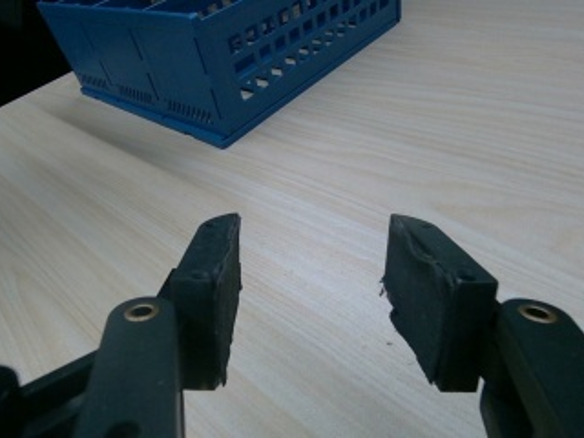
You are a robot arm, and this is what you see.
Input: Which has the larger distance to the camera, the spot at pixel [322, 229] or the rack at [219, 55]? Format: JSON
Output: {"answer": "rack at [219, 55]"}
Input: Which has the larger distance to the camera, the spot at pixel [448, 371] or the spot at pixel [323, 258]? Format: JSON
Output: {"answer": "spot at pixel [323, 258]"}
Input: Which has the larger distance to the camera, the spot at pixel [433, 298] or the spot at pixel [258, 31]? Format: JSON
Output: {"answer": "spot at pixel [258, 31]"}
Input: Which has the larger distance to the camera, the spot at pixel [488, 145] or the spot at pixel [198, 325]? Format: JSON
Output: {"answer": "spot at pixel [488, 145]"}
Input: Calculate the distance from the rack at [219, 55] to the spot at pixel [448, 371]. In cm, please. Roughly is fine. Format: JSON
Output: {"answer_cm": 25}
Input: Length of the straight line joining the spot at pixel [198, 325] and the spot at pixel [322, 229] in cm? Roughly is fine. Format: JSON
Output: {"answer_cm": 15}
